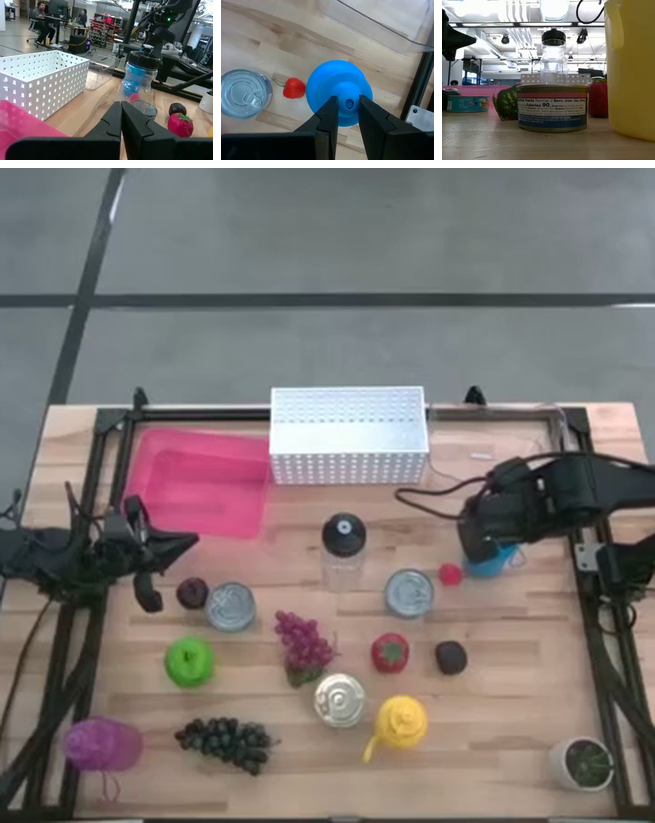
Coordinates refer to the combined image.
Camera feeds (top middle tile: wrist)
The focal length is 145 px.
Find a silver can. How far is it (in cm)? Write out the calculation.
Pixel: (242, 94)
Edge pixels: (236, 117), (249, 70)
Size in the image = √((249 - 236)² + (117 - 70)²) = 49 px
Actual size ≈ 8.2 cm
Depth = focal length · actual size / size in the image = 145 · 8.2 / 49 = 24.3 cm
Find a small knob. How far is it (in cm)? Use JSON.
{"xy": [349, 104], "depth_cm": 10.3}
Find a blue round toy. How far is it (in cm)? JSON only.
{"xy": [338, 91], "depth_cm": 10.9}
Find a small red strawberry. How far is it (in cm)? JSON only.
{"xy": [294, 88], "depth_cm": 25.6}
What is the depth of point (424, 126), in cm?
29.4
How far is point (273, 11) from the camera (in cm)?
27.7
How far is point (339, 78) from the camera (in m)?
0.115
